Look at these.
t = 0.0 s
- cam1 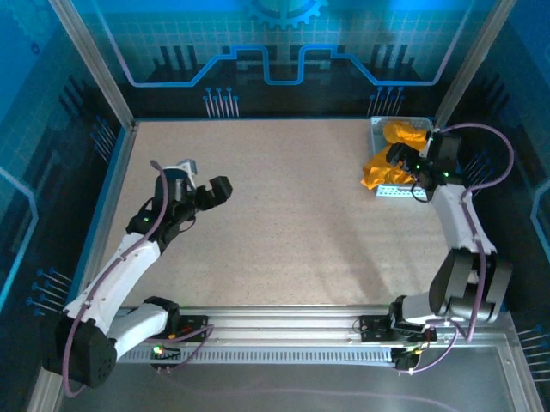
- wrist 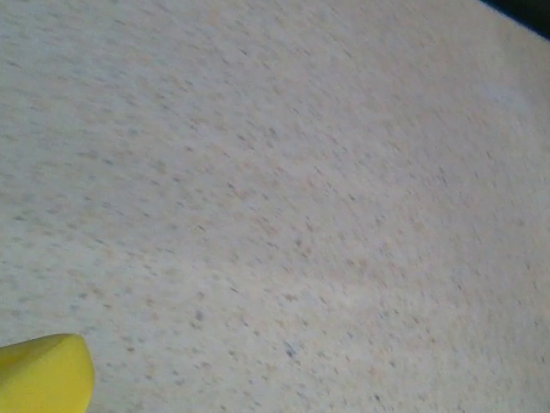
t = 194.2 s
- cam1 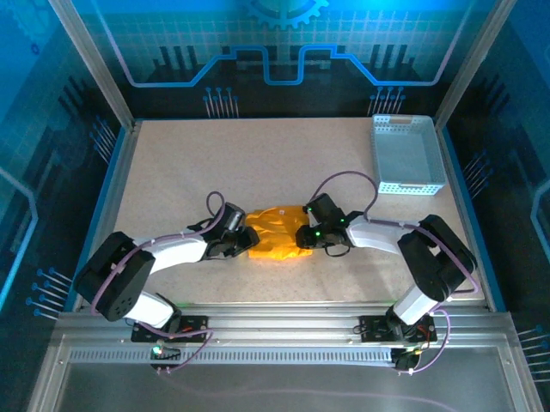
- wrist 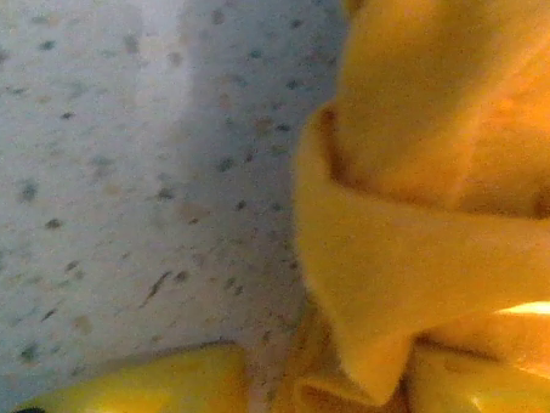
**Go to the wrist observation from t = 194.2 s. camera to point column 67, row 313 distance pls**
Roughly 3.0 inches.

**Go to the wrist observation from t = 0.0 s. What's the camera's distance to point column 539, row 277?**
Roughly 17.2 inches.

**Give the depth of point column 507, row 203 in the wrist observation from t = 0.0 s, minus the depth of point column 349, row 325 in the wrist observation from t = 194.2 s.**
14.9 inches.

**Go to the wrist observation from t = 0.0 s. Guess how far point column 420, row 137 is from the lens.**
Roughly 16.5 inches.

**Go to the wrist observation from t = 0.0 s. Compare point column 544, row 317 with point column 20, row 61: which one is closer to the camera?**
Point column 20, row 61.

